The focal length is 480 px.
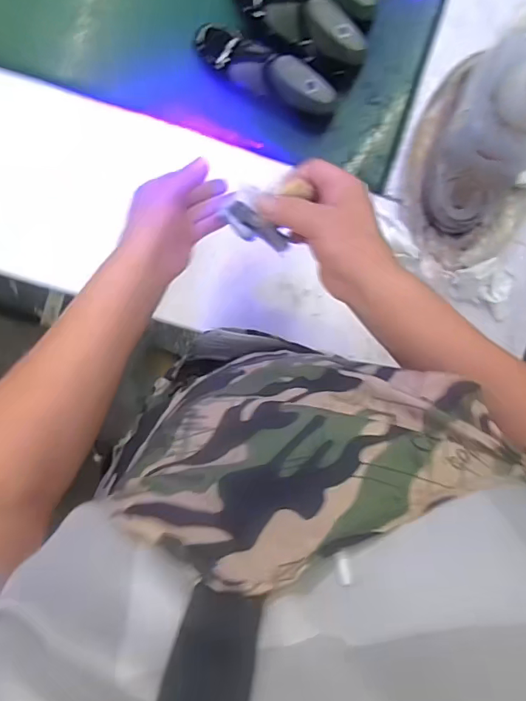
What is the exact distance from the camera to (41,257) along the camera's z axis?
2.263ft

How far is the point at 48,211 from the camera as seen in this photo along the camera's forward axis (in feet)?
2.220

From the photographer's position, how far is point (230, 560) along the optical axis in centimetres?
20.2

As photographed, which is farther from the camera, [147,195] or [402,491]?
[147,195]

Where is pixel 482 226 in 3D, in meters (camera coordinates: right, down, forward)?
(0.294, -0.166, 0.620)

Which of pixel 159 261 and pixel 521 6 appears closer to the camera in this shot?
pixel 159 261

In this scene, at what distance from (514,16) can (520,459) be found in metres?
0.608

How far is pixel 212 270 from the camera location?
63.9 cm

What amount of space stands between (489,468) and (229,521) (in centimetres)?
13.7

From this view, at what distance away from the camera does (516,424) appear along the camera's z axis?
36.0cm

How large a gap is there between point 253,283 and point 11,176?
36.0cm

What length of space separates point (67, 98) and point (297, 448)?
610 mm

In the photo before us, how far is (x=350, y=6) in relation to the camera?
1.930 feet

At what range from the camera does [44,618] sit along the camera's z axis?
20.1 centimetres

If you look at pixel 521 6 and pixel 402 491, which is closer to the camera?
pixel 402 491

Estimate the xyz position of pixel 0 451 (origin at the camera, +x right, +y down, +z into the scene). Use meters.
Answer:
(-0.187, 0.071, 0.358)

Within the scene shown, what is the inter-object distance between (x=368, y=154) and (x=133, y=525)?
1.991 ft

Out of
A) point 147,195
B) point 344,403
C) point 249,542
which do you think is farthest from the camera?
point 147,195

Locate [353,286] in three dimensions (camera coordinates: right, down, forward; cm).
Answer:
(7.4, -5.3, 38.6)

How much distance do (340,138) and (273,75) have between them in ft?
0.454

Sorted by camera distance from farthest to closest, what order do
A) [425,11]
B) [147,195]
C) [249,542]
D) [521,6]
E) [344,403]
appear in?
[425,11]
[521,6]
[147,195]
[344,403]
[249,542]

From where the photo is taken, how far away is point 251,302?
0.652 m

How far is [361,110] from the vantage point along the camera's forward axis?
0.673 meters
